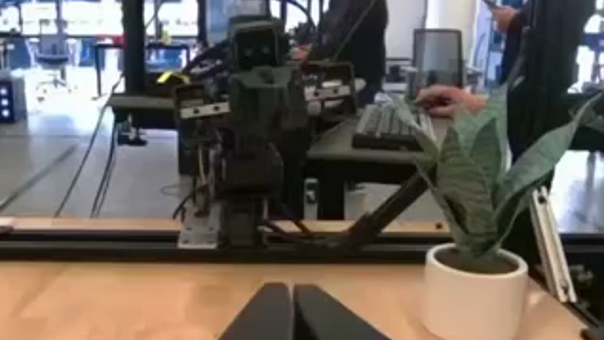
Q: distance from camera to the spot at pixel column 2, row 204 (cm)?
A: Maybe 355.9 cm.
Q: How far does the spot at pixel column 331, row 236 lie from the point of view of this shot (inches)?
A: Maybe 33.1 in.
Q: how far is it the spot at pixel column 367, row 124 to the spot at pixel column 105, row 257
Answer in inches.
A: I'd say 26.0 in.
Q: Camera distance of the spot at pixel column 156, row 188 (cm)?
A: I'd estimate 350.7 cm.
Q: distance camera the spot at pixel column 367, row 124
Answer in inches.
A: Close to 50.1 in.
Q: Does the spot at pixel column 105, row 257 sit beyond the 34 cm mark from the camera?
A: Yes.
